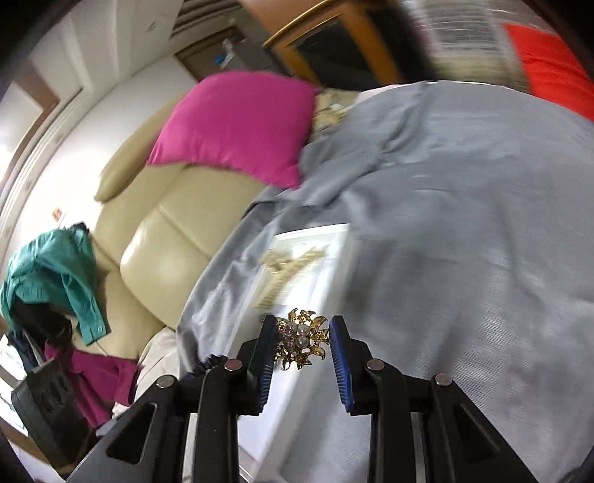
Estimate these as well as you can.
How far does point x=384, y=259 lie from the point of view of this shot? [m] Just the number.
0.276
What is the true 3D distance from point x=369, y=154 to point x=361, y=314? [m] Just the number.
0.345
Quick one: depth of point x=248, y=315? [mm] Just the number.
330
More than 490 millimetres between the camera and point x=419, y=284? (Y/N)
N.
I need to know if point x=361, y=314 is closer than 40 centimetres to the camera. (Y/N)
Y.
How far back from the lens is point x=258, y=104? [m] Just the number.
0.440
